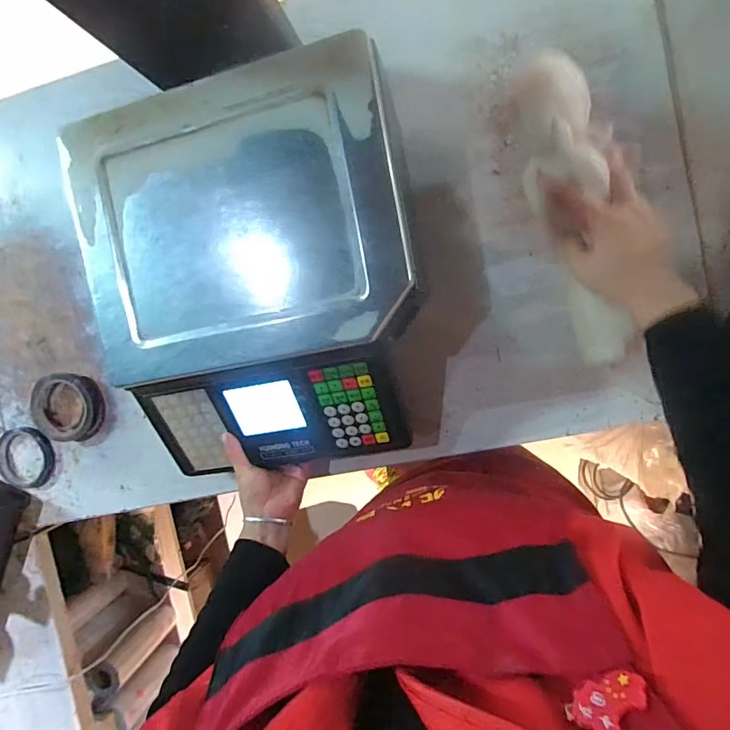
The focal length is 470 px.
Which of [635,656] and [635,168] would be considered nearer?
[635,656]

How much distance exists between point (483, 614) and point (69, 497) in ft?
2.268

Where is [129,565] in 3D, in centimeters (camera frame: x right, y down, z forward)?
(-55.2, 46.9, 109.7)

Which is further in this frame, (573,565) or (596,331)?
(596,331)

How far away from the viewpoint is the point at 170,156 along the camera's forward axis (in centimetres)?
48.8

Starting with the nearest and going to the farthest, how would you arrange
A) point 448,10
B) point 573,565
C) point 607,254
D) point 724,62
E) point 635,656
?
point 635,656
point 573,565
point 607,254
point 724,62
point 448,10

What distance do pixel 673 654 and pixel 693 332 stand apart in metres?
0.296

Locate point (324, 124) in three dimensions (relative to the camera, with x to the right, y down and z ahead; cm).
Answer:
(-4.0, -23.2, 45.1)

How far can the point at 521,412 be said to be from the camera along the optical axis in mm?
603

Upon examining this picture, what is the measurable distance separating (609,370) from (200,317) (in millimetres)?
487

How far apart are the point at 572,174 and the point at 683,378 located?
21.1cm

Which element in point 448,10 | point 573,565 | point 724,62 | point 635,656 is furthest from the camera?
point 448,10

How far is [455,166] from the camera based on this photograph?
58.8 cm

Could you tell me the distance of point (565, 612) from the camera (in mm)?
236

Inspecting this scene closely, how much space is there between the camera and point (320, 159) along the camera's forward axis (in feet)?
1.496

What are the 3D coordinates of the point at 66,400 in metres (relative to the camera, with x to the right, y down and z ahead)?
(-0.447, 0.053, 0.700)

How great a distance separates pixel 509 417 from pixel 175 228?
1.494 feet

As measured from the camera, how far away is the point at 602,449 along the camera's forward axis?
884mm

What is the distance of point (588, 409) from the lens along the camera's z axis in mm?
588

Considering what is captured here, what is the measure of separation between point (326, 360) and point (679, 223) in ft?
1.489

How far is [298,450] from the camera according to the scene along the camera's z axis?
22.92 inches

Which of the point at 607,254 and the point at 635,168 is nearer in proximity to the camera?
the point at 607,254

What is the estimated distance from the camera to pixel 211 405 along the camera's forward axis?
558 millimetres
